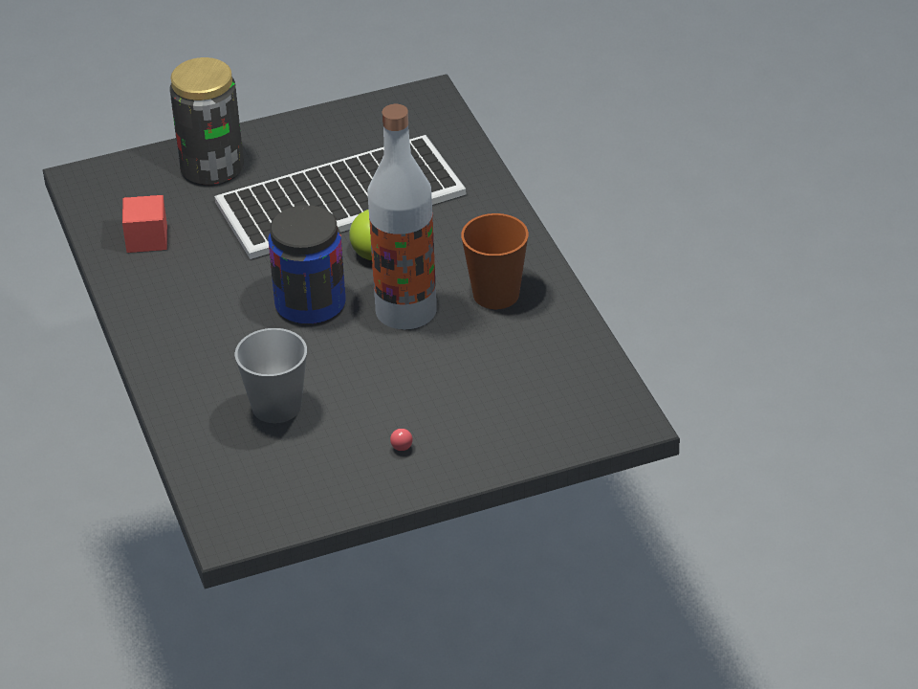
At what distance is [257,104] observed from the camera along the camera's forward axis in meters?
4.683

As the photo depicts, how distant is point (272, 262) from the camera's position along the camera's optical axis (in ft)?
9.659

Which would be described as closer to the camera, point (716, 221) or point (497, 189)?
point (497, 189)

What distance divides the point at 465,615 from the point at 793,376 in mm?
759

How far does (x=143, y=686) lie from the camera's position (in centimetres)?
359.0

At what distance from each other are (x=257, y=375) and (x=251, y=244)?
1.106ft

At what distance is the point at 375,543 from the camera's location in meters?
3.797

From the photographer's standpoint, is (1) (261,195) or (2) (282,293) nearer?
(2) (282,293)

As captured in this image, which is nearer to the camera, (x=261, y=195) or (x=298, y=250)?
(x=298, y=250)

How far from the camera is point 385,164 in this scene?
9.303 feet

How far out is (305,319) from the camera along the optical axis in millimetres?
2970

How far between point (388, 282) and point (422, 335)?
0.271 ft

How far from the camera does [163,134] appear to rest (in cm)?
461.9

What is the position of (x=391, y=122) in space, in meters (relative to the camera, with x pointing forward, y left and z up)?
(2.792, 0.078, 0.255)

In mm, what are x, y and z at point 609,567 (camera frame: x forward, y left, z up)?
(3743, -233, -345)

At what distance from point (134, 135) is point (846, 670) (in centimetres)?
181.1

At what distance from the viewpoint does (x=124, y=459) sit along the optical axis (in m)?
3.954
